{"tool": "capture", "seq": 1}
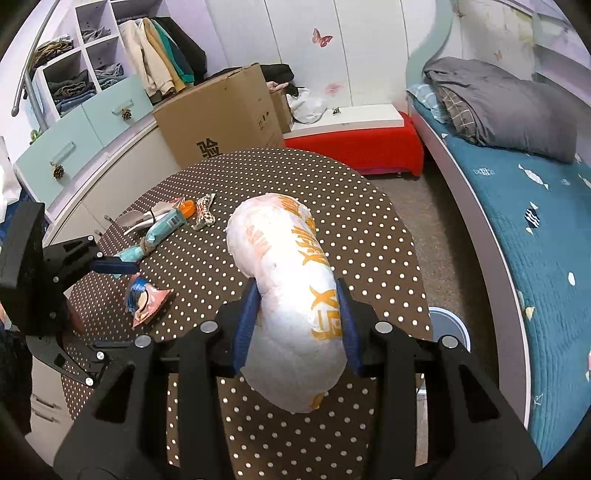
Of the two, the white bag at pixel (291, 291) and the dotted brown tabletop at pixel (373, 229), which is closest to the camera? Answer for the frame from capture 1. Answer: Comparing the white bag at pixel (291, 291) with the dotted brown tabletop at pixel (373, 229), the nearer to the camera is the white bag.
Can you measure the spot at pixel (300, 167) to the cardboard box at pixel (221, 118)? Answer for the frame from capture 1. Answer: The 3D distance between the spot at pixel (300, 167) and the cardboard box at pixel (221, 118) comes to 0.659 m.
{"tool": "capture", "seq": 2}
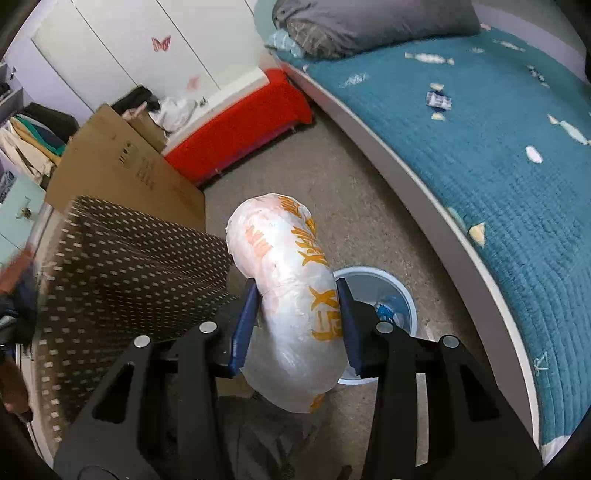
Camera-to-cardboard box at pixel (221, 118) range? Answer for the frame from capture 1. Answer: The scene depth at the cardboard box at pixel (221, 118) is 0.791 m.
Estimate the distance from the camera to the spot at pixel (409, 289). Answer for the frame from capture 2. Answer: The spot at pixel (409, 289) sits 0.625 m from the camera.
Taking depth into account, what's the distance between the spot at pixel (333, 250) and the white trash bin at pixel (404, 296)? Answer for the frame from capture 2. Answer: The segment joining the spot at pixel (333, 250) and the white trash bin at pixel (404, 296) has a length of 0.421 m.
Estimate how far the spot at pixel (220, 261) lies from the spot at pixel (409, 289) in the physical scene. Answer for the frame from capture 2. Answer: From the spot at pixel (409, 289) to the spot at pixel (220, 261) it is 0.553 m.
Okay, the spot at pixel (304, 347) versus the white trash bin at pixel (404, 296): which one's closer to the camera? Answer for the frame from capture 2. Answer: In the depth comparison of the spot at pixel (304, 347) and the white trash bin at pixel (404, 296), the closer one is the spot at pixel (304, 347).
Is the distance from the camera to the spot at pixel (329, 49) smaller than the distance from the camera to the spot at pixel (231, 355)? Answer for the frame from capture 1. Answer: no
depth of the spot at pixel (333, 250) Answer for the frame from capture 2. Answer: Relative to the camera, the spot at pixel (333, 250) sits at a depth of 0.803 m.
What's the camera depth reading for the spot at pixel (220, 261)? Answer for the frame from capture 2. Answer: From the lens, the spot at pixel (220, 261) is about 0.399 m away.
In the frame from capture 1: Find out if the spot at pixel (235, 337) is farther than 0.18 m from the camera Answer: no
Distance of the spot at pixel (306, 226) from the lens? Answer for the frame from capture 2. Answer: The range from the camera to the spot at pixel (306, 226) is 0.125 m.
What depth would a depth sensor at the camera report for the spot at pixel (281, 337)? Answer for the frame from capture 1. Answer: The spot at pixel (281, 337) sits 0.092 m from the camera.
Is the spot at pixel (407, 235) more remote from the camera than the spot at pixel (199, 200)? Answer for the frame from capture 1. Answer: no
